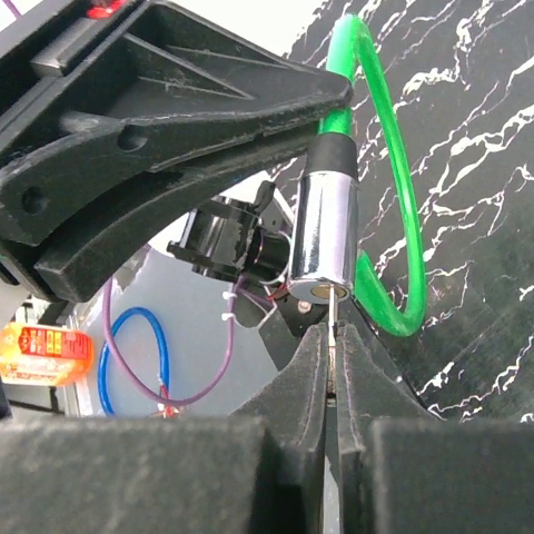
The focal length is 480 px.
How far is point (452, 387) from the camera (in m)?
0.417
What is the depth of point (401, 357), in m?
0.456
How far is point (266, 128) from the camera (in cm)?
16.4
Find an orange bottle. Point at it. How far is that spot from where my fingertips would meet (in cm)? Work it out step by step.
Where the fingertips would meet: at (313, 329), depth ≈ 14.9 cm
Orange bottle: at (41, 353), depth ≈ 76.5 cm
Ahead = object depth - fingertip depth = 76.5 - 14.9 = 61.6 cm
Right of the fingertips ≈ -46.7 cm
Down from the fingertips ≈ 11.2 cm
Distance = √(ahead² + right² + down²) = √(61.6² + (-46.7)² + 11.2²) = 78.1 cm
